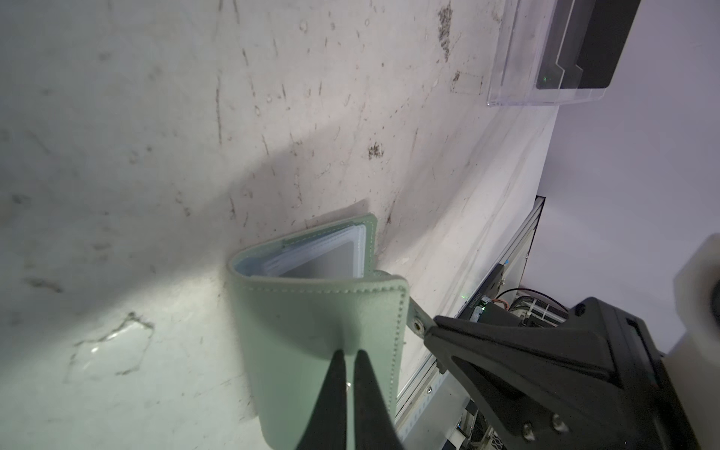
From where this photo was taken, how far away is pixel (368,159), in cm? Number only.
13.6
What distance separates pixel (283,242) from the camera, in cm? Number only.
11.5
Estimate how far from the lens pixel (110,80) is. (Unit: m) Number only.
0.065
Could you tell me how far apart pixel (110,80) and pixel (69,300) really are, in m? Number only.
0.060
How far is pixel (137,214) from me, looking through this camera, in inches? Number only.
3.1
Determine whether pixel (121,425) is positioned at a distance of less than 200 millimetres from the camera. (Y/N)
Y
